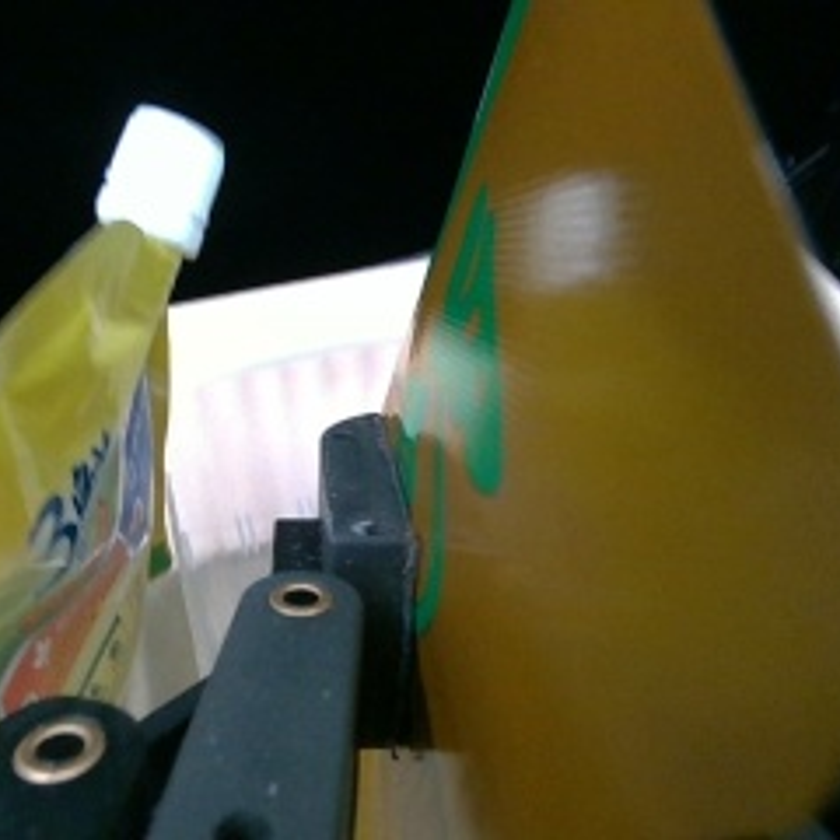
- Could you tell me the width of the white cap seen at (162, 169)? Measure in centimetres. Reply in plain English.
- From the image, the width of the white cap seen at (162, 169) is estimated at 2.1 cm.
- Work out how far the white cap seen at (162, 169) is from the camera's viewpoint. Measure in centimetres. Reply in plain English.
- The depth of the white cap seen at (162, 169) is 14.3 cm.
